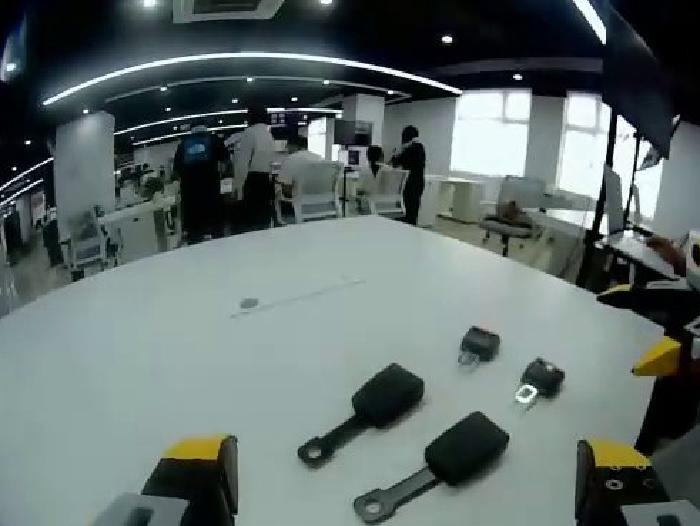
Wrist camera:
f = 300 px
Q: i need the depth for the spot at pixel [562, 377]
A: Roughly 30 centimetres from the viewpoint.
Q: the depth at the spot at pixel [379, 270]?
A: 73 centimetres from the camera.
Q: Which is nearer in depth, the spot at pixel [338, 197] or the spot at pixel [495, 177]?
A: The spot at pixel [338, 197] is the nearer one.
